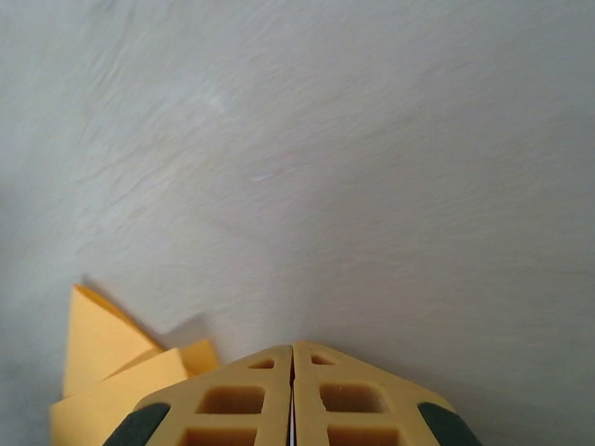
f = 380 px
pixel x=567, y=328 distance from viewpoint = 66 mm
pixel x=341, y=183 depth from viewpoint = 86 mm
measured depth of pixel x=355, y=130 = 83 mm
viewer distance to pixel x=266, y=394 = 68 mm
pixel x=474, y=165 to pixel x=567, y=328 straight line = 33 mm
farther of pixel x=474, y=165 and pixel x=176, y=340 = pixel x=176, y=340
pixel x=28, y=335 distance from viewpoint = 177 mm
Euclidean distance pixel x=341, y=183 to pixel x=266, y=394 = 46 mm
